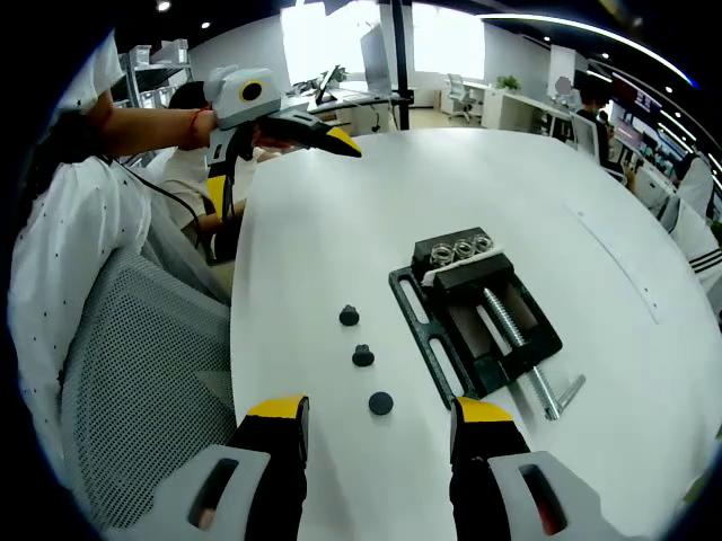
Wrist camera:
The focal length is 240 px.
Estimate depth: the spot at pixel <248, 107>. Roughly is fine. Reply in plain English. 0.18 m, roughly.
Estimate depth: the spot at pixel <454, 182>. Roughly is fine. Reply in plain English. 0.36 m, roughly.
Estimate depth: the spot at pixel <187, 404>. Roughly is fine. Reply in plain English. 0.16 m, roughly.
